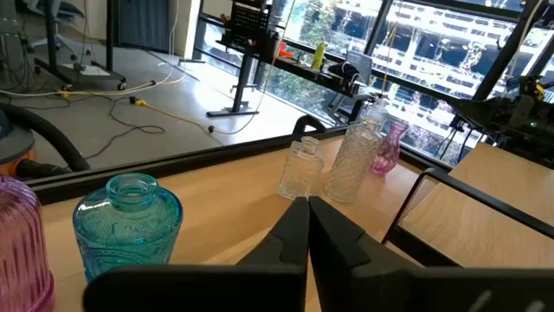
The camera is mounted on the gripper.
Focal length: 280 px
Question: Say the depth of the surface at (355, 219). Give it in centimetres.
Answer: 41.0

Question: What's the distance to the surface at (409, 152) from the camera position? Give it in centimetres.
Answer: 74.0

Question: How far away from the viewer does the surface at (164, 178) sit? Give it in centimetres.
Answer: 36.9

